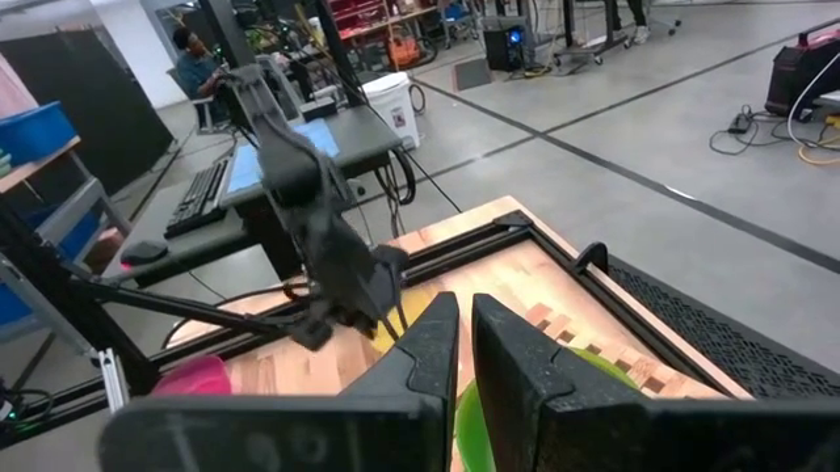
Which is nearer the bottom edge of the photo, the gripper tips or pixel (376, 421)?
pixel (376, 421)

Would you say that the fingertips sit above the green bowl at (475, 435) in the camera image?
yes

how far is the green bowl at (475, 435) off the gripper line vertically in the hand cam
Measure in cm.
down by 15.7 centimeters

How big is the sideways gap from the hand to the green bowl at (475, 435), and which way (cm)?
right by 2.1 centimeters

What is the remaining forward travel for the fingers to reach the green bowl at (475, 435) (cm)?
11.3 centimeters

